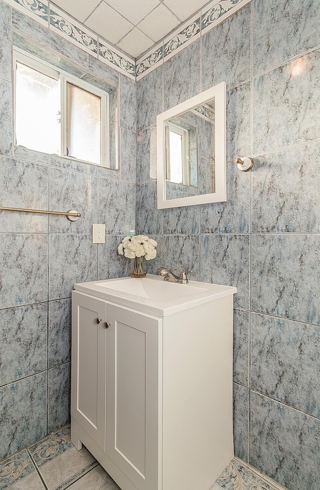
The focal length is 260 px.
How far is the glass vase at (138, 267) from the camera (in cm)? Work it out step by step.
Edge pixels: (138, 257), (138, 278)
Real size ≈ 13.6 cm
Apparent size = 278 - 257 = 21 px
Depth = focal length * real size / apparent size = 260 * 13.6 / 21 = 168.4 cm
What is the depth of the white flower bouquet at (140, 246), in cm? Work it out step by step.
Edge pixels: (117, 247), (156, 251)
Real size ≈ 24.8 cm
Apparent size = sqrt((156 - 117)^2 + (251 - 247)^2) = 39 px
Depth = focal length * real size / apparent size = 260 * 24.8 / 39 = 165.3 cm
